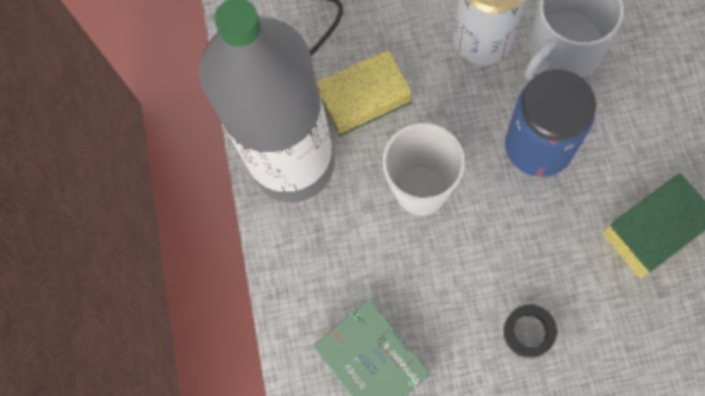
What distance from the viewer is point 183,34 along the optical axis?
1.859m

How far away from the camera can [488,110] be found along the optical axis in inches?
33.78

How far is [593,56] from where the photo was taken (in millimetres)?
819

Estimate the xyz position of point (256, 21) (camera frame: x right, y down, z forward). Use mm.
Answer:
(-66, -122, 555)

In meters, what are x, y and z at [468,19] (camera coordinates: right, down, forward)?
(0.115, -0.177, 0.792)

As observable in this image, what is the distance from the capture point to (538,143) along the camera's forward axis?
2.443 ft

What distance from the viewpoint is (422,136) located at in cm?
77.8

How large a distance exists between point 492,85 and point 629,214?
0.660 feet

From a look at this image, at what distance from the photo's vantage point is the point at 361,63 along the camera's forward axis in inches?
33.45

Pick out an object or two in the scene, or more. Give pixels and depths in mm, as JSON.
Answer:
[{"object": "box", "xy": [371, 361], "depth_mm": 761}, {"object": "can", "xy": [490, 7], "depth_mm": 758}]

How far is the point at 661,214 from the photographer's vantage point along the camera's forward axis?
777 mm

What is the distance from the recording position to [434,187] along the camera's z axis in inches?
32.81

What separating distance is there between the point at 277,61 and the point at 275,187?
0.717ft
